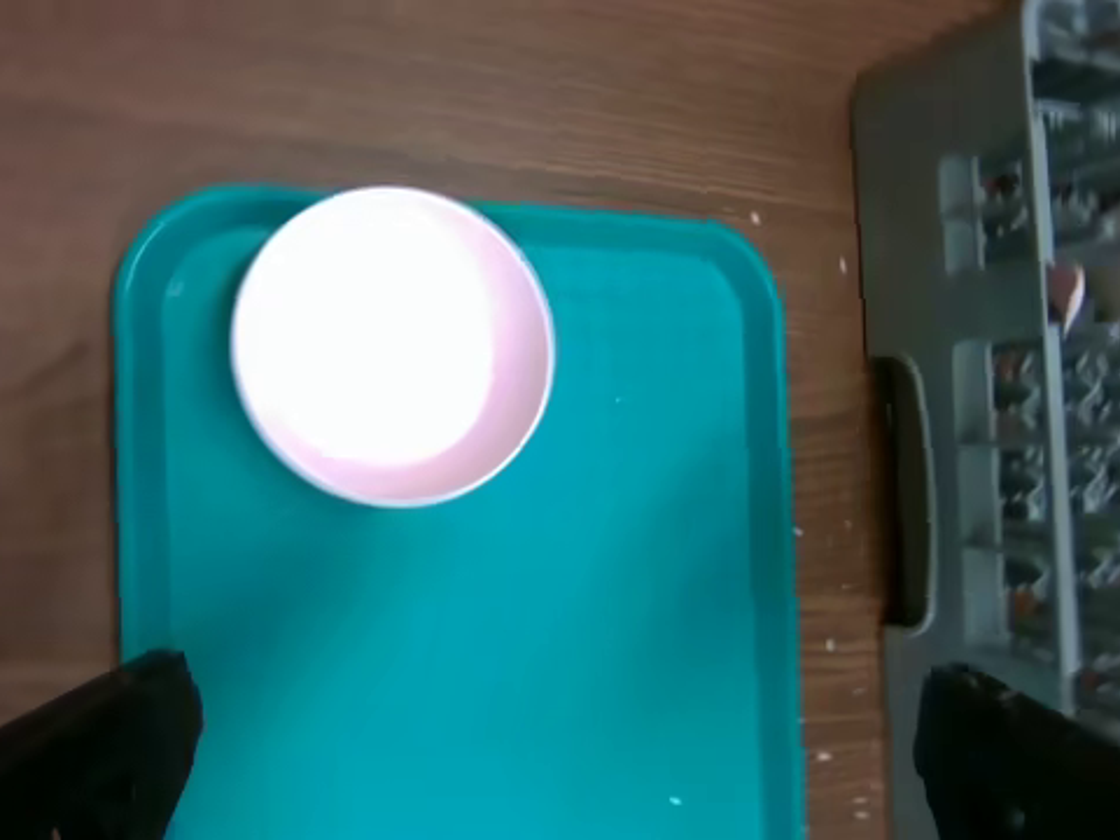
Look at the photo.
Question: Measure the width of the bowl at (395,353) from the image. Report lengths in millimeters.
Answer: 121 millimeters

